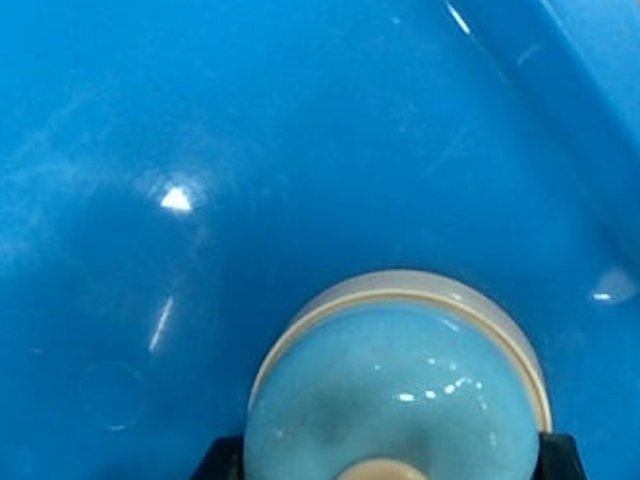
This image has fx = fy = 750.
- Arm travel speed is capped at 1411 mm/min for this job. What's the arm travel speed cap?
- The arm travel speed is capped at 1411 mm/min.
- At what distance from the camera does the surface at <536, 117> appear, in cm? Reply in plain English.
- Maybe 15 cm.
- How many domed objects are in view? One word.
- One
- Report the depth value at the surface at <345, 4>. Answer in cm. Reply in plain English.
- The camera is 15 cm from the surface at <345, 4>.
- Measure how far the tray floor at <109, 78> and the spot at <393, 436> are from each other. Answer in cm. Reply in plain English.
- I get 10 cm.
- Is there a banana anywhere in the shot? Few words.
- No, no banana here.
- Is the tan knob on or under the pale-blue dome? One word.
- On
